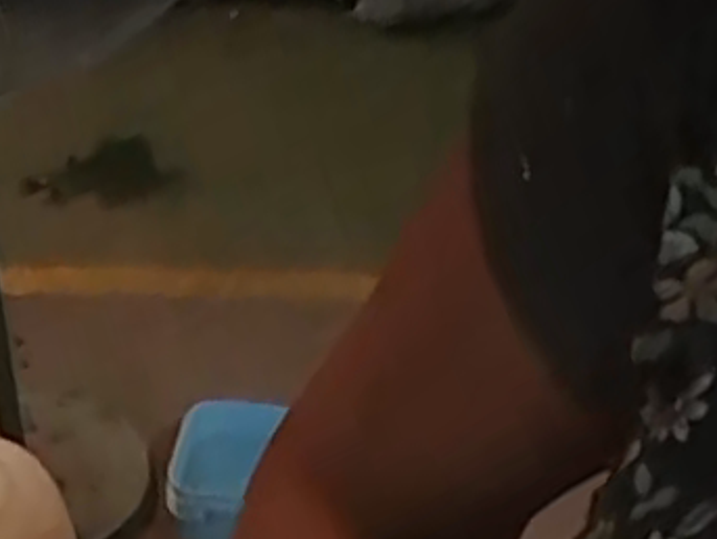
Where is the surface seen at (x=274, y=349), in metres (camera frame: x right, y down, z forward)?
(-0.158, 0.151, 2.250)

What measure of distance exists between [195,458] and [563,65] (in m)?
1.381

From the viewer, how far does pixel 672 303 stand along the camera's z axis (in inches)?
9.33

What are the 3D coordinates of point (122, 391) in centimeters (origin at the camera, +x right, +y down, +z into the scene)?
(-42.2, 21.9, 211.3)

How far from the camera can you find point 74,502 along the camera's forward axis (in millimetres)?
1886

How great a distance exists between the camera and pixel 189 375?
2198 millimetres

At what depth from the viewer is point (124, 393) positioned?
211.3 cm

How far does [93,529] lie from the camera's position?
72.57 inches

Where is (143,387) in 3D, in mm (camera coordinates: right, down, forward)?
(-389, 213, 2136)

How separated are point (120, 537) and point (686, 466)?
165.7cm

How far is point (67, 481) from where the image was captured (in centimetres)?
191.3

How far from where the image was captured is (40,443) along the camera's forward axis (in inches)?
77.30

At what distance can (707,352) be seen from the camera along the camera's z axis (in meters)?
0.237

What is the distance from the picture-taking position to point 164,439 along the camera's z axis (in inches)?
80.54
